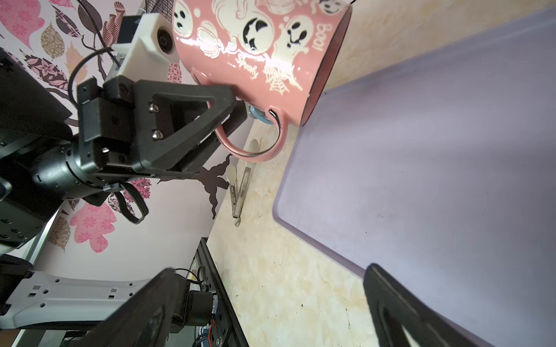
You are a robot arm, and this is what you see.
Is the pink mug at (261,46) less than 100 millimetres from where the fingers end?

no

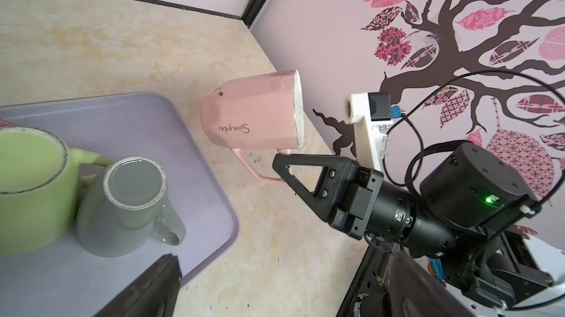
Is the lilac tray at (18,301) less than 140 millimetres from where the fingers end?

no

